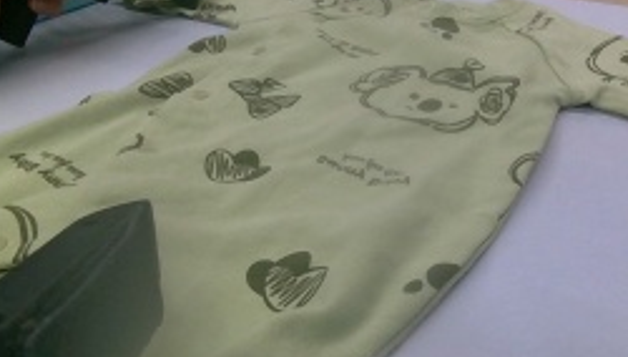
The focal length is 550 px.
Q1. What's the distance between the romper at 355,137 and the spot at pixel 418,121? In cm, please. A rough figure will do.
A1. About 3 centimeters apart.

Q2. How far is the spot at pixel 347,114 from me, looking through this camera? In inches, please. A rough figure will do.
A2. Roughly 11 inches from the viewpoint.

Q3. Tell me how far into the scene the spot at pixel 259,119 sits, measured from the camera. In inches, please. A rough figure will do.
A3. Roughly 12 inches from the viewpoint.

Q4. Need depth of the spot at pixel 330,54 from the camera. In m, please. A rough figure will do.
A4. The camera is 0.35 meters from the spot at pixel 330,54.

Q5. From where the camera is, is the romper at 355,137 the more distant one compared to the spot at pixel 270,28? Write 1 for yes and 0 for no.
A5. 0

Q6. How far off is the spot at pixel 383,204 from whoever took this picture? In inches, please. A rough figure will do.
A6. Depth: 9 inches.

